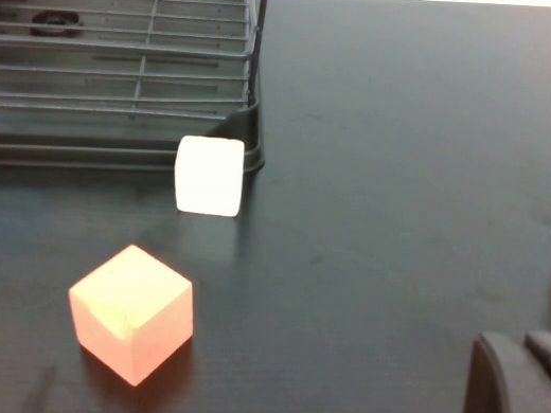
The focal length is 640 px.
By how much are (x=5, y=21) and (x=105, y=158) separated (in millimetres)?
182

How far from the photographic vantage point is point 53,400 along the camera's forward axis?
26.9 centimetres

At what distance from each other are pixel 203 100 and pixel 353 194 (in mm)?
118

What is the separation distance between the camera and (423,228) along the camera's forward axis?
14.54 inches

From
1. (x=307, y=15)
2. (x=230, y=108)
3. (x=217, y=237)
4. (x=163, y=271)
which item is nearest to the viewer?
(x=163, y=271)

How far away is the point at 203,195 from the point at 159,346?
0.341 feet

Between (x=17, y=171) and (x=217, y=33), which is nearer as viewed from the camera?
(x=17, y=171)

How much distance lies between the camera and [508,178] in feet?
1.35

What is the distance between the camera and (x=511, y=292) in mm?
342

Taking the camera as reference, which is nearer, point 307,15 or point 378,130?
point 378,130

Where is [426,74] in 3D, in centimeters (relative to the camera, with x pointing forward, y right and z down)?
(49.5, 11.5, -10.1)

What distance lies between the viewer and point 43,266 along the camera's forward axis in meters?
0.32

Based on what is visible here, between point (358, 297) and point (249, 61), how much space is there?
7.90 inches

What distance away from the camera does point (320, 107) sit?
17.67 inches

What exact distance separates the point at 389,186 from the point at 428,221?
0.03 meters

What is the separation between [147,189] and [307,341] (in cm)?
13.2

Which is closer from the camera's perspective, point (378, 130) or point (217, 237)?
point (217, 237)

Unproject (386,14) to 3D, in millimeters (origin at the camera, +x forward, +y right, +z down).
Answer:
(563, 96, -167)

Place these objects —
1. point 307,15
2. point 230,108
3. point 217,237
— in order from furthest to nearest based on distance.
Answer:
1. point 307,15
2. point 230,108
3. point 217,237

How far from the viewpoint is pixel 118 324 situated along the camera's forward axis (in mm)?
261

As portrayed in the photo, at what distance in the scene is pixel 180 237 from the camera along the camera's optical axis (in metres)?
0.34

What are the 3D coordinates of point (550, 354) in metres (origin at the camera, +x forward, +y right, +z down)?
(0.106, 0.045, 0.024)

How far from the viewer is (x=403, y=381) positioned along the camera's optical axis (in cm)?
29.4
